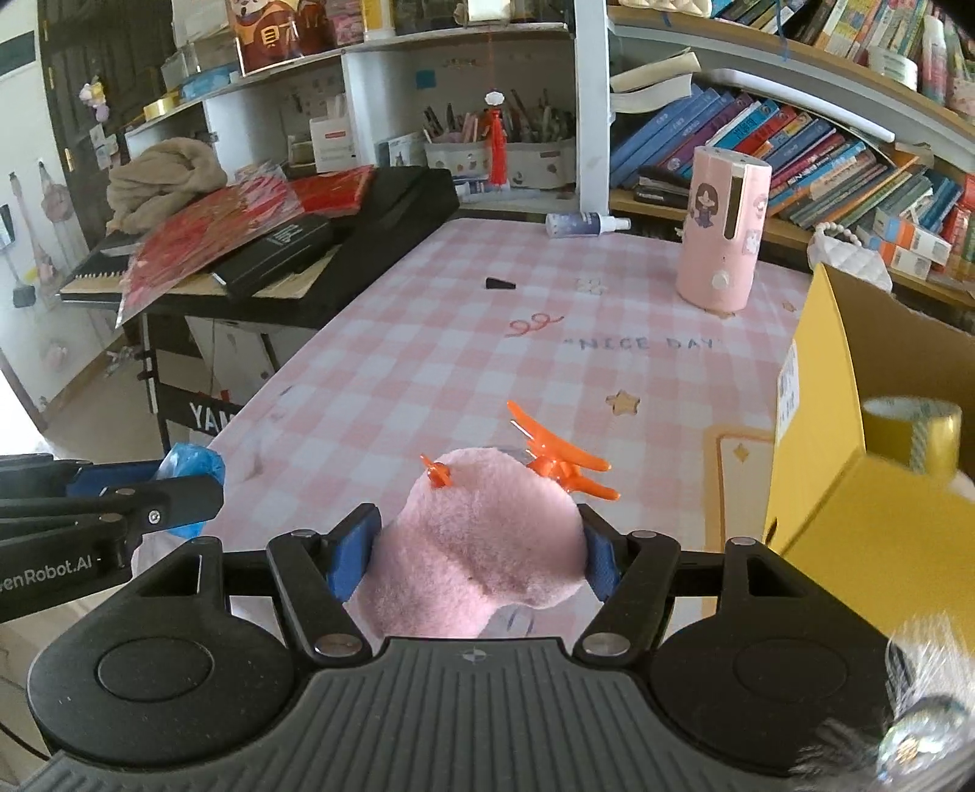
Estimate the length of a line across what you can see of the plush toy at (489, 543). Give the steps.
True size ~ 5.2 cm
Edges: (407, 498), (575, 591)
Size in pixels = sqrt((575 - 407)**2 + (591 - 498)**2) = 192 px
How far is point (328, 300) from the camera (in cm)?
47.2
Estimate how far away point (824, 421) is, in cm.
18.1
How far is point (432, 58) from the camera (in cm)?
74.2
